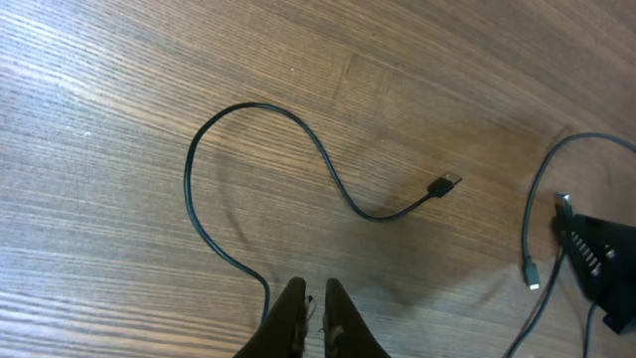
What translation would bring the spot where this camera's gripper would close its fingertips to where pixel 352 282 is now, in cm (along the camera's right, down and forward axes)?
(2.9, 5.2, 17.2)

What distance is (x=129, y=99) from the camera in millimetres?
200

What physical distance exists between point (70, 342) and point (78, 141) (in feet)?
0.43

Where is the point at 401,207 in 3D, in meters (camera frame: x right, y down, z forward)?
(0.070, 0.023, 0.271)

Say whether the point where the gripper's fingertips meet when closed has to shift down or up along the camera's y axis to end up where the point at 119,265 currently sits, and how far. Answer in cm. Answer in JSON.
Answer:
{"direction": "down", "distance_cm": 2.2}

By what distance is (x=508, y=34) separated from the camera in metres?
0.28

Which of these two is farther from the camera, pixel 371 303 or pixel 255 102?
pixel 371 303

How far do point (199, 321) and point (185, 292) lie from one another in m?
0.03

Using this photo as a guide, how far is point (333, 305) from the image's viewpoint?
0.247 feet

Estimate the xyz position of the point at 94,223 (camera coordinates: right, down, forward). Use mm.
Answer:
(-142, 28, 203)

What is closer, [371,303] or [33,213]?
[33,213]

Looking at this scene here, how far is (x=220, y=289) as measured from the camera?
23.4 centimetres

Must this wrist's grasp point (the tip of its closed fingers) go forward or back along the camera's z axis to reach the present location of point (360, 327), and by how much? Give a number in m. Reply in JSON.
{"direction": "back", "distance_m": 0.030}

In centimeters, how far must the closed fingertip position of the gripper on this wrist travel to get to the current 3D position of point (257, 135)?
15.2

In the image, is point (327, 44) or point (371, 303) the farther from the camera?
point (371, 303)

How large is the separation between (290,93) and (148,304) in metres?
0.18

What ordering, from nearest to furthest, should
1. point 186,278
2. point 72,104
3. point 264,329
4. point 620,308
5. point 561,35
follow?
point 264,329
point 72,104
point 186,278
point 620,308
point 561,35

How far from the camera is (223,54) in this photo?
0.21m

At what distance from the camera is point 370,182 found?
259 millimetres

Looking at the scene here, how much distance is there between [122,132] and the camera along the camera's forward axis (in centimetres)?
20.1

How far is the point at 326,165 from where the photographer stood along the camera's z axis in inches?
9.66

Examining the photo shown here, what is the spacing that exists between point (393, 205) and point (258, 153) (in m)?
0.12

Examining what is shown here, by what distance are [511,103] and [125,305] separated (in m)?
0.35

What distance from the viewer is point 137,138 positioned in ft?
0.67

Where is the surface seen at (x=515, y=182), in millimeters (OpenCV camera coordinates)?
(188, 2, 306)

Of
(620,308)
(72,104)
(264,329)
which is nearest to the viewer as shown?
(264,329)
